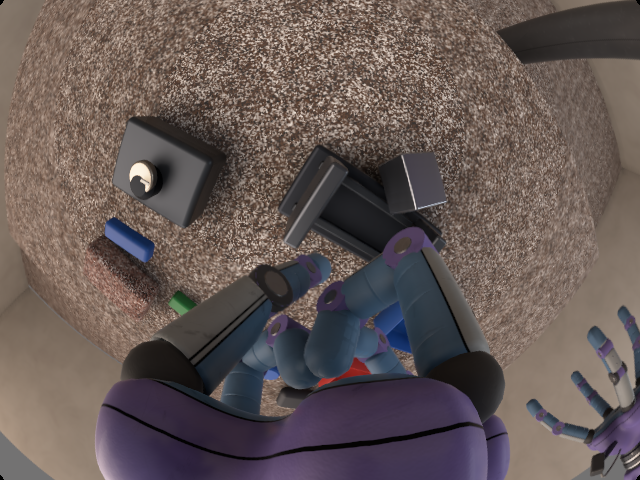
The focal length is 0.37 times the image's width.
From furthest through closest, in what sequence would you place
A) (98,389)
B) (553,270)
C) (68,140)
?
(98,389) → (553,270) → (68,140)

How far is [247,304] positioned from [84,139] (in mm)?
461

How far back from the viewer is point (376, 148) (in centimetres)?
28.9

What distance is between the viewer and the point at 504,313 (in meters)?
0.451

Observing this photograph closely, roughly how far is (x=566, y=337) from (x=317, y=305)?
2.709 meters

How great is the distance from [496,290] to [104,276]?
77.3 cm

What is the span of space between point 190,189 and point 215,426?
0.859ft

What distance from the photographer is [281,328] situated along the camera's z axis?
118 millimetres

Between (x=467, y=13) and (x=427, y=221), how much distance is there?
341 mm

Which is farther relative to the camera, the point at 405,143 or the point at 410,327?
the point at 405,143

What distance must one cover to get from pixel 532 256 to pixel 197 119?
0.672 m

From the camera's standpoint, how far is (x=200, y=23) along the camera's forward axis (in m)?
0.197

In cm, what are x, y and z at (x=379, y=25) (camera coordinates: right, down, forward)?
(7.7, -27.6, 21.3)

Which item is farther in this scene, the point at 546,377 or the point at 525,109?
the point at 546,377

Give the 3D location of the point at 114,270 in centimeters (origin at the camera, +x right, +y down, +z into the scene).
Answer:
(-35.0, 5.2, 29.9)

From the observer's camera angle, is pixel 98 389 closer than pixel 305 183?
No

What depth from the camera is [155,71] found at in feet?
0.721

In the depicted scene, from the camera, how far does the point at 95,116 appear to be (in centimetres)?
23.0

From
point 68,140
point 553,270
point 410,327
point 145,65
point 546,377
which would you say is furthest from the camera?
point 546,377

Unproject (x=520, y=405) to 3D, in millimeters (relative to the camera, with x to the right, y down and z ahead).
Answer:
(1912, 1578, 1302)

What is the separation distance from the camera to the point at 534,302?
450mm

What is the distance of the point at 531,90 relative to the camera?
0.235m

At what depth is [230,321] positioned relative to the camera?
6.7 centimetres
